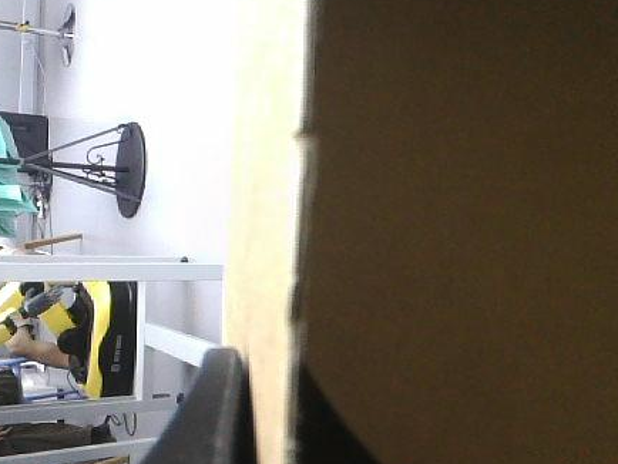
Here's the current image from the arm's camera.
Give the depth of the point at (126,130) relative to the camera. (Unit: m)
Close to 3.846 metres.

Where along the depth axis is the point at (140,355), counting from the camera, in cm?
I'd estimate 330.2 centimetres.

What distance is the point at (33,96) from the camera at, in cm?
The camera is 519.5 centimetres from the point at (33,96).

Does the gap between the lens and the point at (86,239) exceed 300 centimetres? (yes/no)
yes

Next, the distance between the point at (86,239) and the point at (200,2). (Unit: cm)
About 181.6 centimetres apart.

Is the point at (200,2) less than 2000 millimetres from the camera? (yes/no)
no

